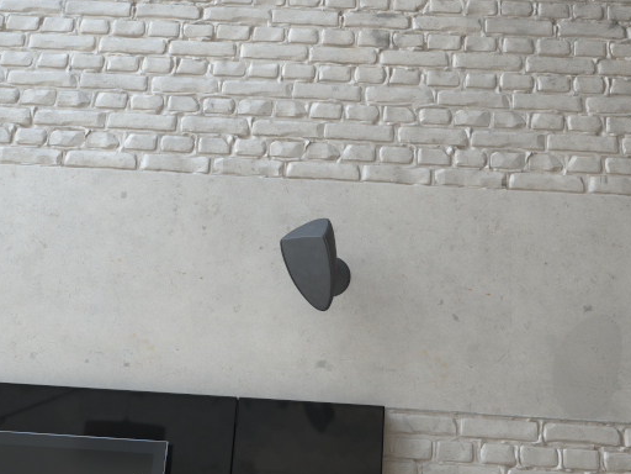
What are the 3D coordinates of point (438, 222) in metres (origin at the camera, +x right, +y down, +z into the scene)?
(0.44, -0.05, 3.89)

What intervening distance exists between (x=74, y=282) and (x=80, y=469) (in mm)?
659

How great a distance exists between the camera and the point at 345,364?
3.78 metres

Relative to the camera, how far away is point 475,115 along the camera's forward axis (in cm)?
399

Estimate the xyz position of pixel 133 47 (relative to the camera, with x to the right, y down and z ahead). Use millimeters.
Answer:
(-694, -718, 4110)

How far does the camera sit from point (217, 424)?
3661 millimetres

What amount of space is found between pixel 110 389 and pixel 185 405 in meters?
0.26

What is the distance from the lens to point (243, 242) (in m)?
3.90

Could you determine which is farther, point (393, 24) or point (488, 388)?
point (393, 24)

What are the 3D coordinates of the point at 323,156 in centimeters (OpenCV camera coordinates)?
(3, -29, 398)

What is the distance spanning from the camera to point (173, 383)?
379 centimetres

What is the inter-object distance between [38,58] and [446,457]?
81.9 inches

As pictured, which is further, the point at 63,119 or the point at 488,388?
the point at 63,119

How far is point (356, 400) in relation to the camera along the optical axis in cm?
375

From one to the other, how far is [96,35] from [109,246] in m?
0.84

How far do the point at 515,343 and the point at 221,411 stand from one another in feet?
3.33

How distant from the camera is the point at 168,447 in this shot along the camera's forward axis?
3649 millimetres

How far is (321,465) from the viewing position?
11.9 feet

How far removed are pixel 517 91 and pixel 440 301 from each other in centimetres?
84

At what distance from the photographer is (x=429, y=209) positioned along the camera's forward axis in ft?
12.8
